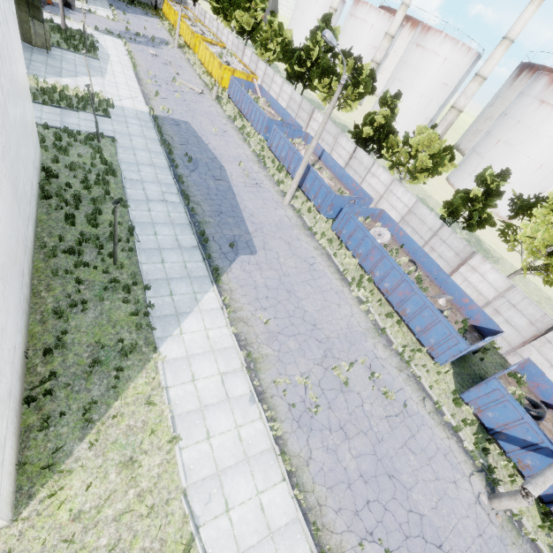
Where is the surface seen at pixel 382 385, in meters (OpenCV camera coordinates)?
(5.03, 5.17, 13.47)

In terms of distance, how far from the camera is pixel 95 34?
33.0 meters

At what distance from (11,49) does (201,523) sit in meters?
16.7

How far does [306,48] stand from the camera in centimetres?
3460

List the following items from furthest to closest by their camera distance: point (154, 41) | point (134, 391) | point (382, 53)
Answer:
point (382, 53), point (154, 41), point (134, 391)

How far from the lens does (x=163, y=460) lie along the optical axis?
845 cm

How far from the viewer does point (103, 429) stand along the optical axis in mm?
8399

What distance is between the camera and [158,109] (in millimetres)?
25146

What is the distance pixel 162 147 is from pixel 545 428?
92.8 feet

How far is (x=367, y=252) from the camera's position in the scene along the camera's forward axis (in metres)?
19.1

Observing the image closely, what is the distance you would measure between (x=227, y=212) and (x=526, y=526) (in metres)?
20.5

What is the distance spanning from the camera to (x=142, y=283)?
40.5ft

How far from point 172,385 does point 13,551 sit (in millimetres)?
4849

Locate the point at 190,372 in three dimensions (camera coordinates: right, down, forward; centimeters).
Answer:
(-321, 356, 1051)

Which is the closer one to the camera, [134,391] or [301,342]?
[134,391]

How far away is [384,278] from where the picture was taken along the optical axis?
18223 mm

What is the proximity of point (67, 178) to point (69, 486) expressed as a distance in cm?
1428

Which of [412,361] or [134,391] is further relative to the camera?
[412,361]

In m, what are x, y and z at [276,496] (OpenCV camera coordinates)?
(-0.02, 6.88, 8.87)

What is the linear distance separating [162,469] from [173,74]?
131 feet

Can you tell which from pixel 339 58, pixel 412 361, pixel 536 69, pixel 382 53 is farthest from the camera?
pixel 536 69

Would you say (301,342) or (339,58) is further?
(339,58)

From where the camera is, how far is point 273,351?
12.5m
